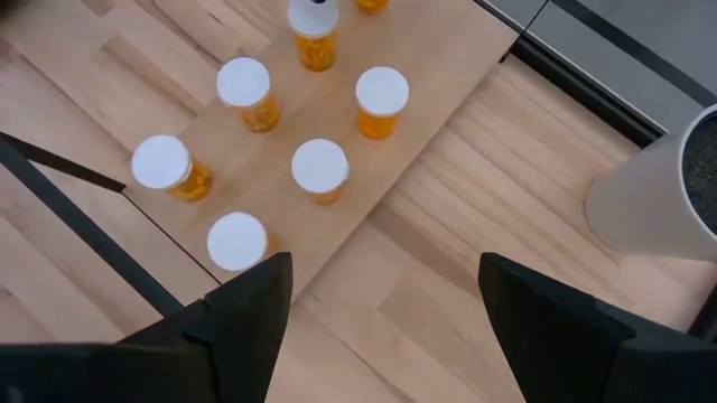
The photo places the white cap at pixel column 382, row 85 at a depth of 312 millimetres.
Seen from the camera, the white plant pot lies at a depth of 319 millimetres.
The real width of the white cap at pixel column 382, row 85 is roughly 46 millimetres.
